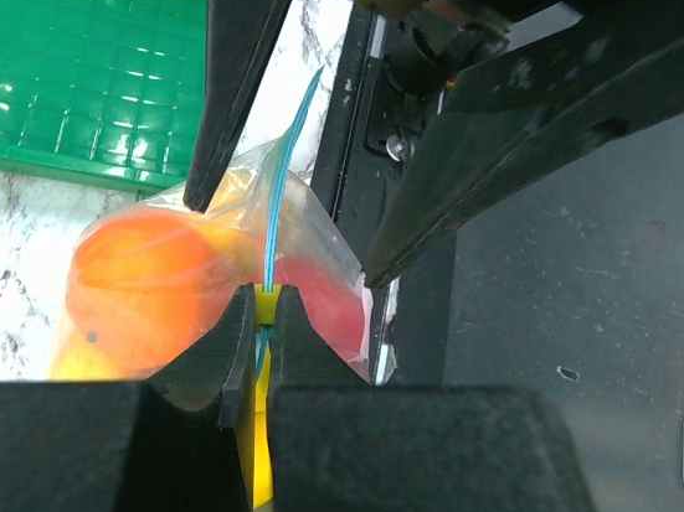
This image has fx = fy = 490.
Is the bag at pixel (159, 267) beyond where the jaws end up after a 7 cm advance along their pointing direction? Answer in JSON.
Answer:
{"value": false}
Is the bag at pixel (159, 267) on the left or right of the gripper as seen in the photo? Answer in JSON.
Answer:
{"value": "left"}
